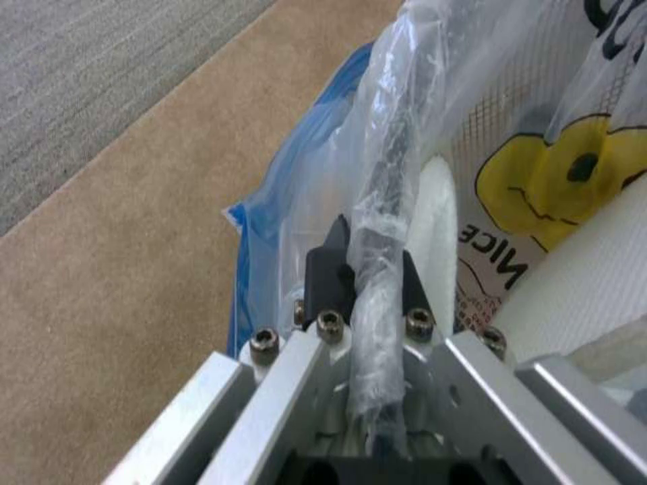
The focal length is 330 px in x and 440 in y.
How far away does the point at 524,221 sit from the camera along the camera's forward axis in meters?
0.20

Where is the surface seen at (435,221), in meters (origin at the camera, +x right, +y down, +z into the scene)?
(0.055, -0.008, 0.158)

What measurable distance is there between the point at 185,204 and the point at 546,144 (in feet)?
1.61

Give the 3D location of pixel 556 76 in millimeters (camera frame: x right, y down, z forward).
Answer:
(109, -59, 150)

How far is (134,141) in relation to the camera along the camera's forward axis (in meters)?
0.57

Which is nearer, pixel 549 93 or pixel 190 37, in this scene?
pixel 549 93

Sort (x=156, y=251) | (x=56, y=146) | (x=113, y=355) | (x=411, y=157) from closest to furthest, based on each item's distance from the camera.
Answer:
(x=411, y=157), (x=113, y=355), (x=156, y=251), (x=56, y=146)

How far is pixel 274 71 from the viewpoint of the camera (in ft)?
2.28

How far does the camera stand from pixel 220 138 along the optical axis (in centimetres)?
59.4

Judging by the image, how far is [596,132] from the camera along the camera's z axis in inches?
6.16

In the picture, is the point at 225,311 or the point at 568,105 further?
the point at 225,311

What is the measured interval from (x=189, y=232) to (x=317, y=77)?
0.38 m

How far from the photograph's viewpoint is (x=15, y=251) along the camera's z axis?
1.490 feet

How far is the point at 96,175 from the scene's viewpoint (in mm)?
526

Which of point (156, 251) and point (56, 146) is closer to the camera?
point (156, 251)

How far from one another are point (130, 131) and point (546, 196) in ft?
2.06

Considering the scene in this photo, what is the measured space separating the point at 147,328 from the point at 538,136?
18.04 inches

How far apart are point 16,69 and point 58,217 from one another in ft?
1.01

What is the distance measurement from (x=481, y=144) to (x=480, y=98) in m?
0.03

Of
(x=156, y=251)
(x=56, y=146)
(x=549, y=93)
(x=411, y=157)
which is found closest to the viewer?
(x=411, y=157)

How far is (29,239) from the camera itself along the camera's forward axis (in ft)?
1.52

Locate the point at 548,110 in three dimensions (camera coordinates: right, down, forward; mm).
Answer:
(112, -50, 161)

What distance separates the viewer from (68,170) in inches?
20.80
